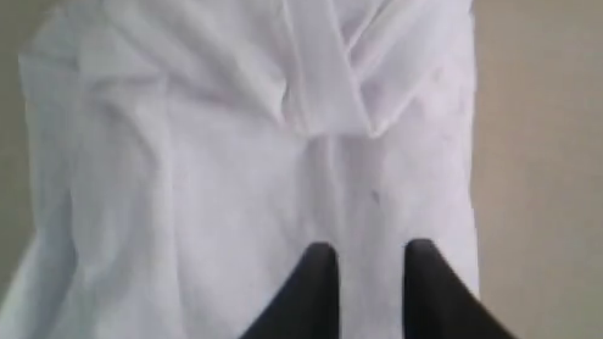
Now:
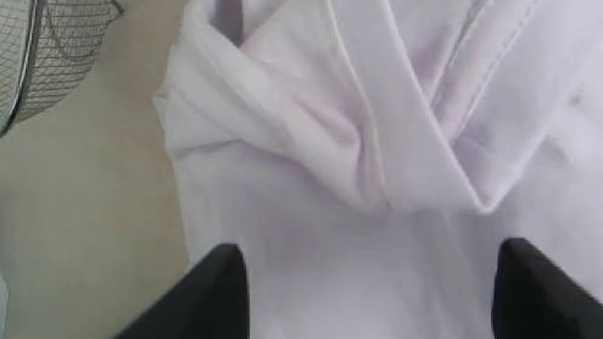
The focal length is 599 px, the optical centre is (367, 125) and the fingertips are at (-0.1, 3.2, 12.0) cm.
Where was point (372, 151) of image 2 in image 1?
[297, 87]
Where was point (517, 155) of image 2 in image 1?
[397, 103]
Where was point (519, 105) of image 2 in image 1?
[402, 72]
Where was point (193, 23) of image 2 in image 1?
out of view
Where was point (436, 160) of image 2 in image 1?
[347, 96]
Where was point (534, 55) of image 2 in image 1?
[416, 41]
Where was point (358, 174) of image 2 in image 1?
[283, 103]
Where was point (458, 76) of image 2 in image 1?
[368, 43]
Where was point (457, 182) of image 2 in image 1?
[359, 112]
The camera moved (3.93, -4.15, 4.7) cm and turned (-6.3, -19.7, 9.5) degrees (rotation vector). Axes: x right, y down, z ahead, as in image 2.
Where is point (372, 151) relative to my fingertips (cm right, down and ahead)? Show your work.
Same point in image 1: (297, 87)
Lens distortion: small
Without the rotation = (297, 87) rotated by (6.3, 19.7, -9.5) degrees = (494, 13)
Shift in y = 13 − 151 = -138 px
Pixels from centre = 13 − 125 = -112 px
Depth = (focal length × move down − pixels from centre × move ahead) / shift = (599 × (-4.15) − (-112) × 4.7) / (-138) = (-2485.85 − (-526.4)) / (-138) = -1959.45 / (-138) = 14.2 cm
Right of the camera = (x − centre x) × depth / focal length = (372 − 367) × 14.2 / 599 = 0.1 cm
Down from the camera = (y − centre y) × depth / focal length = (151 − 125) × 14.2 / 599 = 0.6 cm
Offset = (right, down, depth) − fingertips = (0.1, 0.6, 14.2) − (-0.1, 3.2, 12.0) = (0.2, -2.6, 2.2) cm
Between the fingers? no
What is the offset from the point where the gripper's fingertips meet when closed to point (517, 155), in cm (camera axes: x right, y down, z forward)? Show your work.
Same point in image 1: (397, 103)
Lens distortion: small
Without the rotation = (397, 103) rotated by (6.3, 19.7, -9.5) degrees = (606, 8)
Shift in y = 8 − 155 = -147 px
Pixels from centre = 8 − 125 = -117 px
Depth = (focal length × move down − pixels from centre × move ahead) / shift = (599 × (-4.15) − (-117) × 4.7) / (-147) = (-2485.85 − (-549.9)) / (-147) = -1935.95 / (-147) = 13.2 cm
Right of the camera = (x − centre x) × depth / focal length = (517 − 367) × 13.2 / 599 = 3.3 cm
Down from the camera = (y − centre y) × depth / focal length = (155 − 125) × 13.2 / 599 = 0.7 cm
Offset = (right, down, depth) − fingertips = (3.3, 0.7, 13.2) − (-0.1, 3.2, 12.0) = (3.4, -2.5, 1.2) cm
Between the fingers? no
